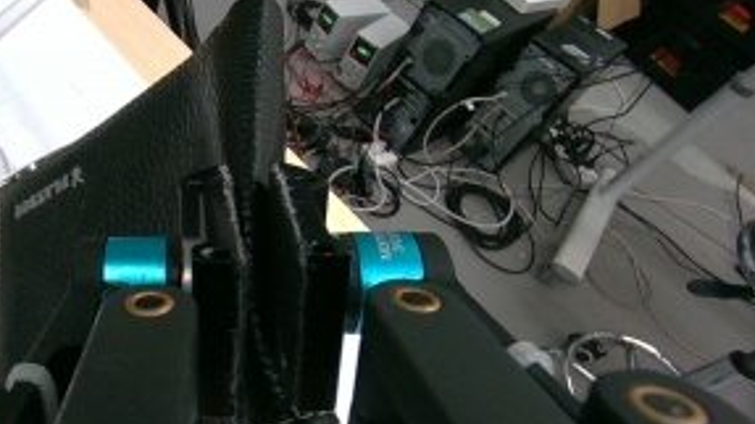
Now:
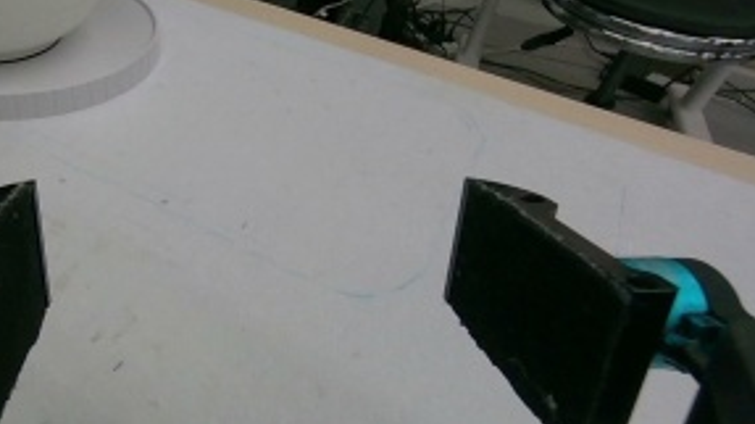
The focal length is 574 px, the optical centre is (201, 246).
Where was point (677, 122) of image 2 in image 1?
out of view
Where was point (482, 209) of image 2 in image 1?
on the gripper
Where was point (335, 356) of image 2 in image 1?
out of view
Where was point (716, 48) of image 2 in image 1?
out of view
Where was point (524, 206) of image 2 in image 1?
on the gripper
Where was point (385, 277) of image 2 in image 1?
out of view
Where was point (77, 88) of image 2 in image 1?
out of view
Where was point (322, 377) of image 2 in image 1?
out of view
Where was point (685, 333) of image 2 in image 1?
on the gripper
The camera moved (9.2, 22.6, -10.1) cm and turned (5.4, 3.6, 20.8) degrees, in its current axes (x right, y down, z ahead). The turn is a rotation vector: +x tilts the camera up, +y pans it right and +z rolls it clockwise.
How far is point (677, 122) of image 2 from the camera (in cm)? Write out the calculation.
Same point in image 1: out of view, so can't triangulate
Estimated depth: about 152.9 cm
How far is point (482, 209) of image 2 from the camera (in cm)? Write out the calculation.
Same point in image 1: it moves with the camera, so can't triangulate
Estimated depth: about 10.0 cm
